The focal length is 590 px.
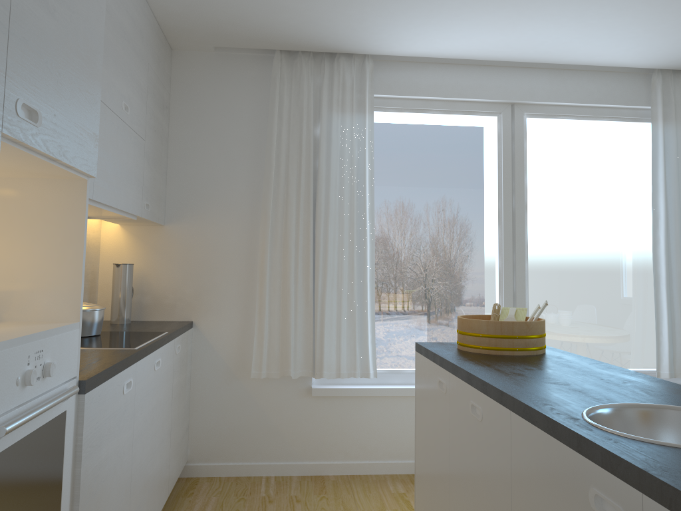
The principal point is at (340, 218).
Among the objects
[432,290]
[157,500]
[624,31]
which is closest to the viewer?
[157,500]

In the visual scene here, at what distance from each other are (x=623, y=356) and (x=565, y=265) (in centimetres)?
74

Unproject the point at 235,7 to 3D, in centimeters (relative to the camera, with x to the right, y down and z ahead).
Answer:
(-58, -115, 321)

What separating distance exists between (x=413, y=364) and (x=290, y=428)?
90cm

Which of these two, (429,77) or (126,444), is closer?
(126,444)

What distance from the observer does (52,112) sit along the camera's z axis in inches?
56.8

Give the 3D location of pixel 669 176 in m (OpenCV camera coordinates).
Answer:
(2.26, -0.29, 4.05)

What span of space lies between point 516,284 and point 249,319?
1.80 meters

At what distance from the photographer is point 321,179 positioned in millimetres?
3773

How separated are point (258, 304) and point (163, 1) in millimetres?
1836

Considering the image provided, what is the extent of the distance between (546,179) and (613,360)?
1.32m

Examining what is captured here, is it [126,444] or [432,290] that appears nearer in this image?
[126,444]

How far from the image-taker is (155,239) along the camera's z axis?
3.74 metres

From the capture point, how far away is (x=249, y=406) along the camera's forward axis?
370 centimetres

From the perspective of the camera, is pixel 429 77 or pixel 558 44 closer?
pixel 558 44

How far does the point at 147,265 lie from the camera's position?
3720 mm

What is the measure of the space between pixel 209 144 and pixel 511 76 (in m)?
2.10

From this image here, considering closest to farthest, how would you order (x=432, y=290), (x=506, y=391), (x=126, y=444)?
(x=506, y=391)
(x=126, y=444)
(x=432, y=290)

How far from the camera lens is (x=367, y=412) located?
12.4 ft

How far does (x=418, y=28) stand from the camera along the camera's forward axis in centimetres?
344

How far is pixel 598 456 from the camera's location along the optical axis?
3.80 feet

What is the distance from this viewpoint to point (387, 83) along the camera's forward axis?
3.97 m

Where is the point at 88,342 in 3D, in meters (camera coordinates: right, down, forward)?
(-1.10, 0.54, 2.57)
